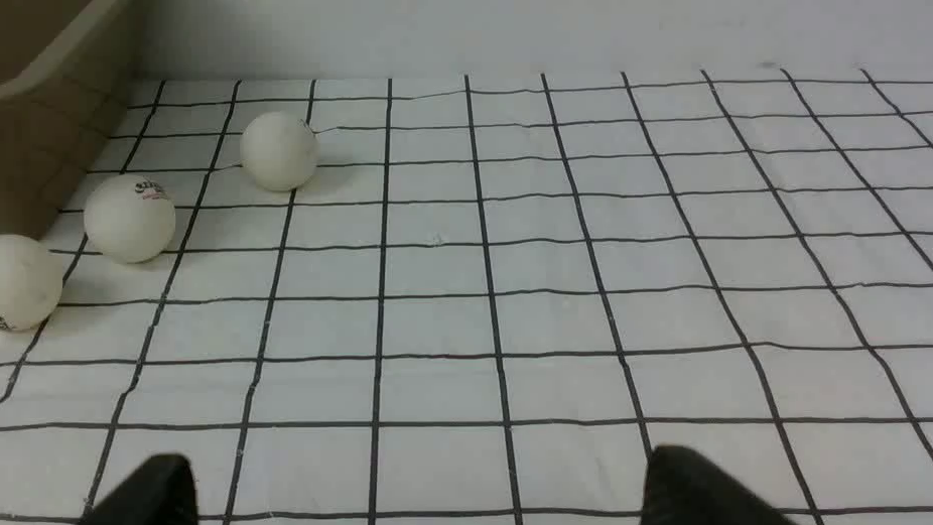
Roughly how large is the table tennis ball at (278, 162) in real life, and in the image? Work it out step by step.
True size ~ 3.9 cm
Opposite edges: (278, 112), (278, 190)
Size in pixels = 190 - 112 = 78 px
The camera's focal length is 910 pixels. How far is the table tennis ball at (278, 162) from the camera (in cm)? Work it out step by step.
Distance from the camera = focal length * true size / size in pixels = 910 * 3.9 / 78 = 45.5 cm
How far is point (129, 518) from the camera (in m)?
0.095
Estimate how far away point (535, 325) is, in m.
0.372
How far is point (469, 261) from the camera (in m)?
0.414
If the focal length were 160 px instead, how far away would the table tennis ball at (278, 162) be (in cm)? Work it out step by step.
Distance from the camera = focal length * true size / size in pixels = 160 * 3.9 / 78 = 8.0 cm
